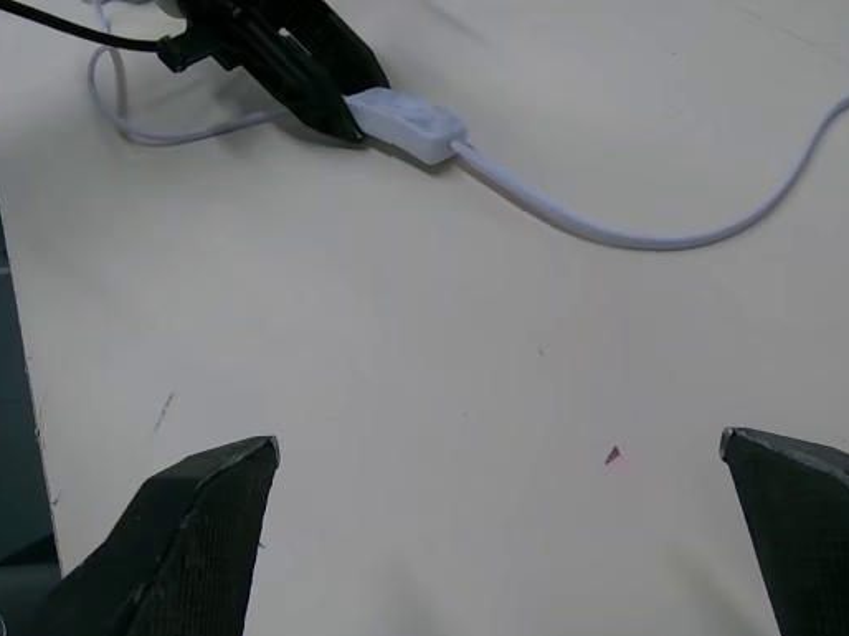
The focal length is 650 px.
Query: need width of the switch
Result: I'd put it at 2.6 centimeters.
